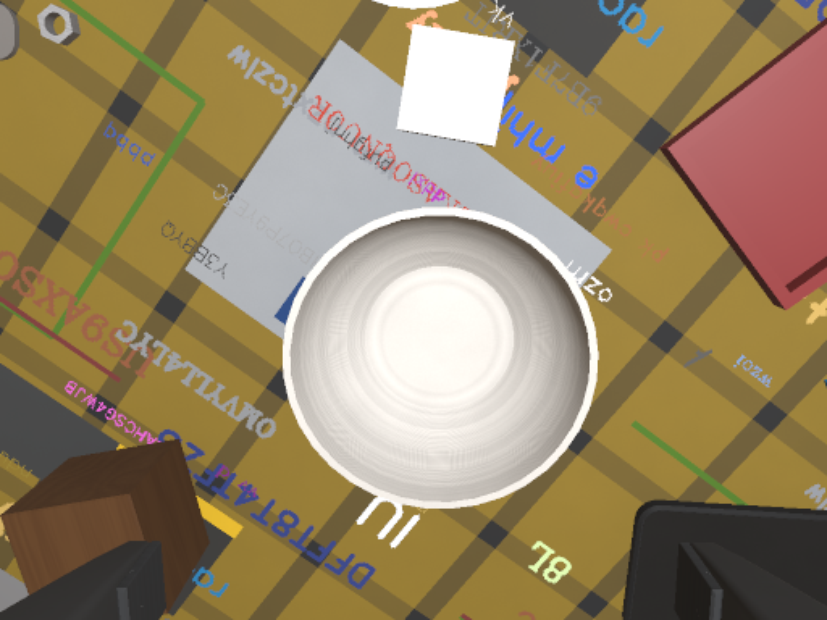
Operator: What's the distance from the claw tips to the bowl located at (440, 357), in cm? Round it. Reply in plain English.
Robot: 17 centimeters away.
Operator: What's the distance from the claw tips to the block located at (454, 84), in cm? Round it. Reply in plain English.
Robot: 17 centimeters away.
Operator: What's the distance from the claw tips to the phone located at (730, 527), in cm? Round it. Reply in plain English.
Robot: 23 centimeters away.
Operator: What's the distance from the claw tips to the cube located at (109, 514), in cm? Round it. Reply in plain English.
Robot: 18 centimeters away.
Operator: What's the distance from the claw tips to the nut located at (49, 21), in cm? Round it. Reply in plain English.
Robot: 26 centimeters away.
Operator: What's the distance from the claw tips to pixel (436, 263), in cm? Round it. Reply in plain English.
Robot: 17 centimeters away.
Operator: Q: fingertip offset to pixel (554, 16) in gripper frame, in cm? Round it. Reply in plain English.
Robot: Travel 5 centimeters to the right, 14 centimeters up and 17 centimeters forward.
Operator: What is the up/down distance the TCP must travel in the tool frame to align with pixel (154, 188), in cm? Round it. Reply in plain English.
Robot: Approximately 7 centimeters up.
